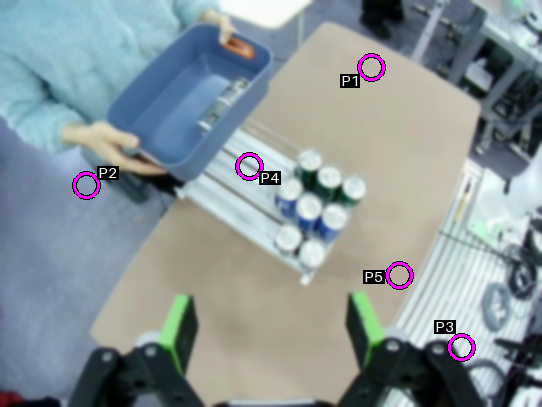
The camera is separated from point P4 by 74.6 cm.
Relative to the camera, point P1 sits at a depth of 83.3 cm.
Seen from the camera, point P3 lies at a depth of 71.4 cm.
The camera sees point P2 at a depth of 171.3 cm.
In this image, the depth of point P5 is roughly 66.1 cm.
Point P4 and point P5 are 45.1 cm apart.
